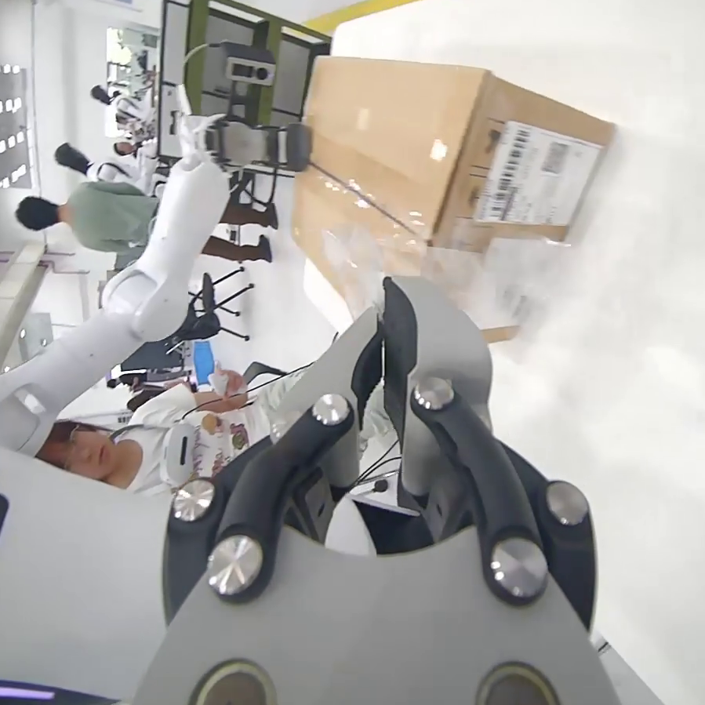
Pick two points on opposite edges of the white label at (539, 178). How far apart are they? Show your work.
Actual size: about 7.8 cm
Edge pixels: (525, 225), (555, 131)
Size in the image = sqrt((555 - 525)^2 + (225 - 131)^2) = 99 px
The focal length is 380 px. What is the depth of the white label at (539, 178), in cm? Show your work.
Depth = focal length * actual size / size in the image = 380 * 7.8 / 99 = 29.9 cm
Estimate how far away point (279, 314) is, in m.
2.933
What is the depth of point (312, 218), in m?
0.481
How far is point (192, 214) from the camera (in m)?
0.593
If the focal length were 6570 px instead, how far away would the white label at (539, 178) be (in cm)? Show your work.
Depth = focal length * actual size / size in the image = 6570 * 7.8 / 99 = 517.6 cm
